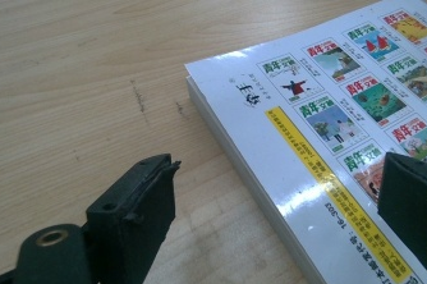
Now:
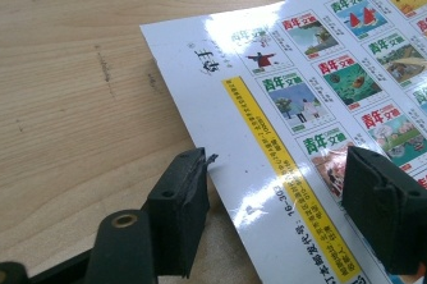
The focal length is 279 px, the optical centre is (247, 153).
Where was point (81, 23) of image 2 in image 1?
[118, 61]
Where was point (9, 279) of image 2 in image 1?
on the gripper
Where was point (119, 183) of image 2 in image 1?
hidden
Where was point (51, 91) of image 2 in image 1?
[98, 123]
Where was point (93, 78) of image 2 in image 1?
[131, 110]
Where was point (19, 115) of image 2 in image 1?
[75, 146]
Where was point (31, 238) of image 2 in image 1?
hidden
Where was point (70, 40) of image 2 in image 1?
[110, 77]
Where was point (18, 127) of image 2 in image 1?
[75, 156]
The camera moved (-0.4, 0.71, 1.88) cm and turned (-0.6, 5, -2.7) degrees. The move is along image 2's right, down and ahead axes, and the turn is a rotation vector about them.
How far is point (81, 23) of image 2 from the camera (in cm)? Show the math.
Match in image 1: (118, 61)
Lens distortion: small
Corrected for the turn = (118, 61) rotated by (0.6, -5, 2.7) degrees = (91, 47)
Shift in y = 47 - 23 = 24 px
Pixels from centre = 47 - 153 = -106 px
Depth = (focal length · move down - pixels from centre · move ahead) / shift = (279 · 0.71 - (-106) · 1.88) / 24 = (198.09 - (-199.28)) / 24 = 397.37 / 24 = 16.6 cm
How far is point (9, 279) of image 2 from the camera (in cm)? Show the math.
Match in image 1: it moves with the camera, so can't triangulate
Estimated depth ≈ 5.1 cm
